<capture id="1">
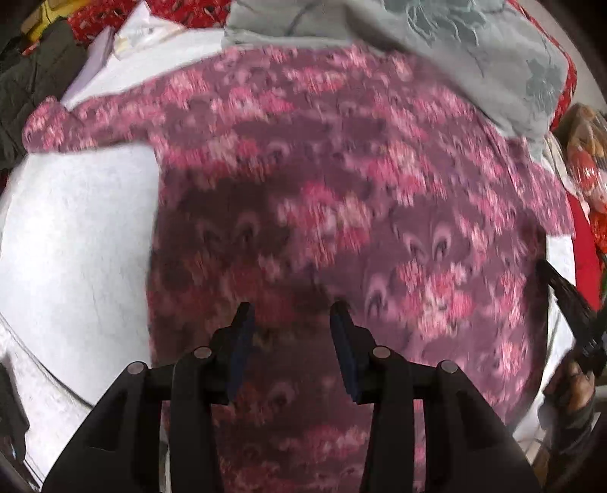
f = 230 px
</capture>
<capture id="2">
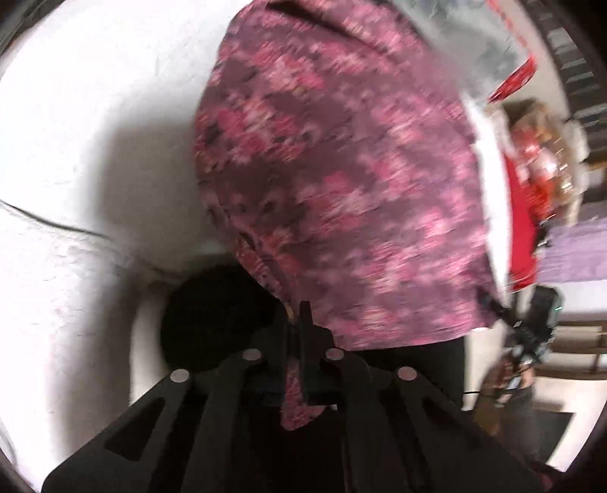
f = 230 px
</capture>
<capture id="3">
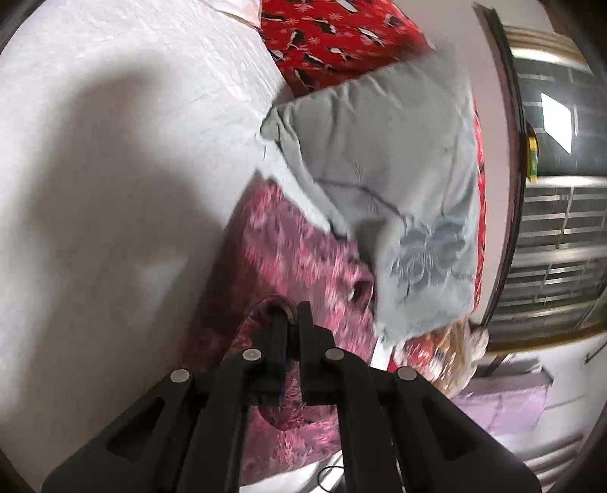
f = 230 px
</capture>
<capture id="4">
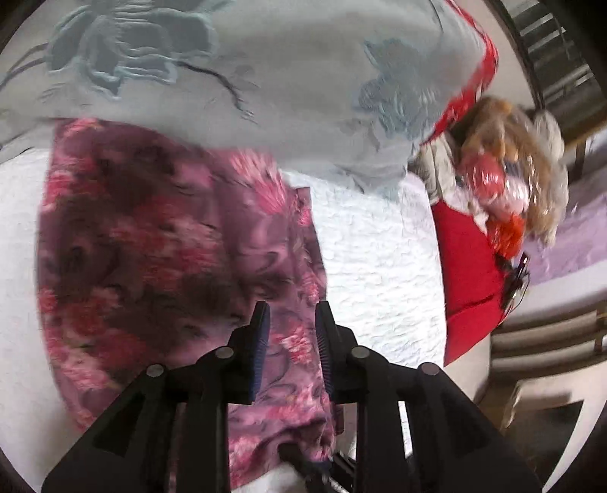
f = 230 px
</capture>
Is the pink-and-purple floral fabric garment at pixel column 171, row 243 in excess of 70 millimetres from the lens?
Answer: Yep.
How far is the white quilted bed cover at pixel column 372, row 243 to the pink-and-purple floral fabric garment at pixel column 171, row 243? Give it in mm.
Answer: 200 millimetres.
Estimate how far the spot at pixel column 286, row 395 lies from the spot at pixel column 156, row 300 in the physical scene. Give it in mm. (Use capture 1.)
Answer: 97 millimetres.
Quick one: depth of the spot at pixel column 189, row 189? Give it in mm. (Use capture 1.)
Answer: 145 millimetres.
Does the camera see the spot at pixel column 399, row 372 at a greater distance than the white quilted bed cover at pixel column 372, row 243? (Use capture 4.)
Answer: Nope.
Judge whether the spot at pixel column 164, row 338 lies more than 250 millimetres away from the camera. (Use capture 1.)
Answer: Nope.
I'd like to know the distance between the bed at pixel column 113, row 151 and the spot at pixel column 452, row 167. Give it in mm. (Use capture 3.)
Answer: 318 millimetres.
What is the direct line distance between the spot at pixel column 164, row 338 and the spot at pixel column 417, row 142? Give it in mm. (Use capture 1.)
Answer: 253 millimetres.
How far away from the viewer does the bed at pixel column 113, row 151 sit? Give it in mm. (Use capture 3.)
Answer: 94 millimetres.
